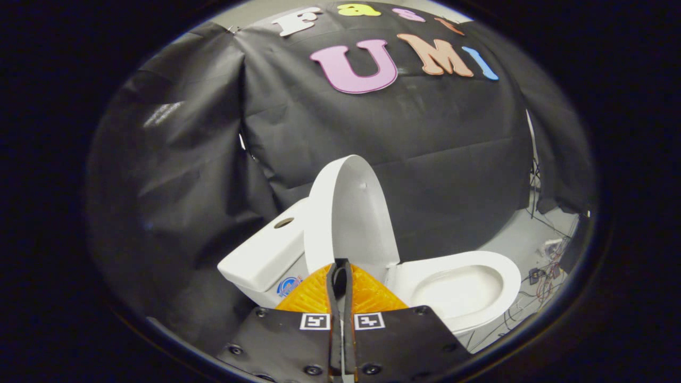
> Give me the direct distance from the seat located at (481, 266) to the dark cloth wall located at (213, 159). (in millimetres) A rough figure will do. Digits only.
776
> Okay, the dark cloth wall located at (213, 159) versus the cistern located at (263, 258): which one's closer to the camera?
cistern
> If you measured from the camera, how much farther would the point at (414, 243) be than the point at (428, 172) in millimetres? A rough figure will do. Digits only.
110
> Please tell me the depth of the seat located at (481, 266) as seen from the camera. (in millimetres) A rough figure will do. Digits only.
332
> Give the depth of the point at (315, 135) relative to the camera. (in millimetres) A rough figure will do. Digits only.
570
> I'd like to know the distance between the point at (285, 208) and the point at (422, 164). (in millimetres) A rough figure will do. Digits only.
549
